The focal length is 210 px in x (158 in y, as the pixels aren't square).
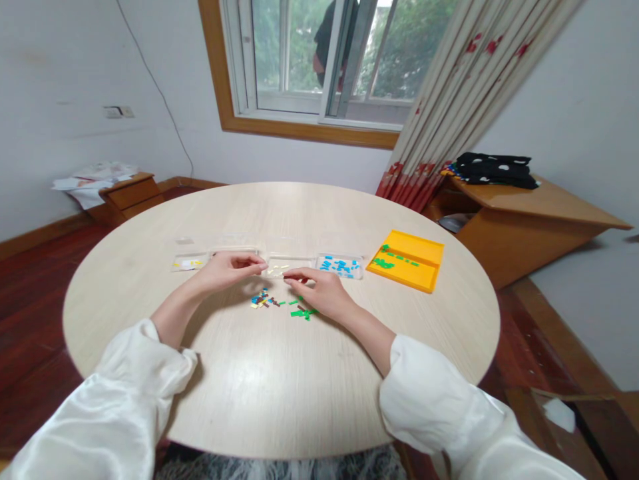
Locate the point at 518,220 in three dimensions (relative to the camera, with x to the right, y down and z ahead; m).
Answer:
(0.872, -0.115, 1.050)

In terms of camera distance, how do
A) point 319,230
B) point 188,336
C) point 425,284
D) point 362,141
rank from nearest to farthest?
point 188,336
point 425,284
point 319,230
point 362,141

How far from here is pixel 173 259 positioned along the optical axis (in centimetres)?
39.8

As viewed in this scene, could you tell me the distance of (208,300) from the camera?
0.333 m

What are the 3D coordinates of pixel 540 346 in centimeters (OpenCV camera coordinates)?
(106.7, 69.6, 115.5)

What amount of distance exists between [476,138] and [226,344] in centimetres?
193.8

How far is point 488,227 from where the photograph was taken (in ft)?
3.688

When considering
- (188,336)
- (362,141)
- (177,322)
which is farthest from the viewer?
(362,141)

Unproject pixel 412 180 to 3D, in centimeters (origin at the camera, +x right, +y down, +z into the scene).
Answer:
(67.8, -58.1, 167.4)

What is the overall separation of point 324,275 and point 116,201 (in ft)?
5.505

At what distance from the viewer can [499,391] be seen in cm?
95.0

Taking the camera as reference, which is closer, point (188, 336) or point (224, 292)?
point (188, 336)

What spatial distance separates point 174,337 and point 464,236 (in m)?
1.358

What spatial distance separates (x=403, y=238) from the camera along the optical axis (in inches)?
21.89

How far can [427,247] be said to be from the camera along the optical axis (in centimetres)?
53.6

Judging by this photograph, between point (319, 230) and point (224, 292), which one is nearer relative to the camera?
point (224, 292)

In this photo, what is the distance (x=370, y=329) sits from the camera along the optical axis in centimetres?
27.8

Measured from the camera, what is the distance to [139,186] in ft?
4.586

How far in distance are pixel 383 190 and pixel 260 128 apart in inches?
44.48

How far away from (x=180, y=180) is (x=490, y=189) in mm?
2759

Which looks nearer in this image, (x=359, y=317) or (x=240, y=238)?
(x=359, y=317)

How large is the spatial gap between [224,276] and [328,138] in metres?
1.686

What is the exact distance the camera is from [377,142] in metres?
1.630
